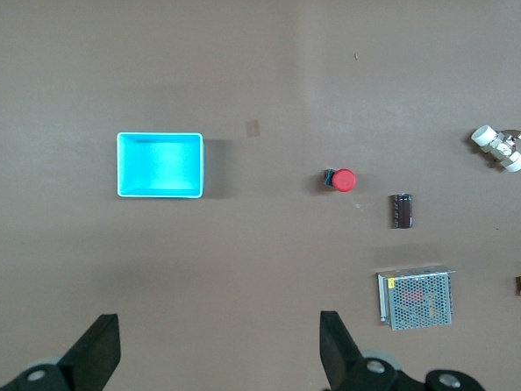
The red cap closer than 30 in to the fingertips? yes
